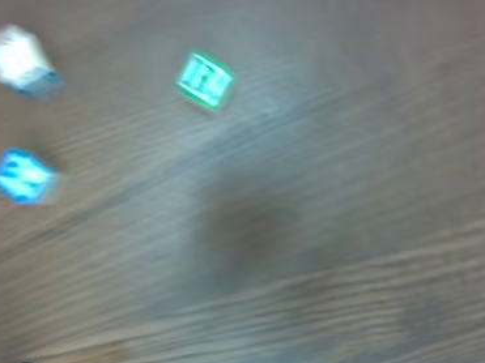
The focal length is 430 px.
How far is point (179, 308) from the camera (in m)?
0.335
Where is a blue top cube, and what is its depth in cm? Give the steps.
Pixel: (22, 178)
Opposite edges: (0, 160), (44, 194)
Apparent size = sqrt((44 - 0)^2 + (194 - 160)^2) = 56 px
Actual size: about 4.1 cm
Depth = focal length * actual size / apparent size = 430 * 4.1 / 56 = 31.5 cm
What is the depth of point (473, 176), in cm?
30.7
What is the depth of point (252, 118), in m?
0.314
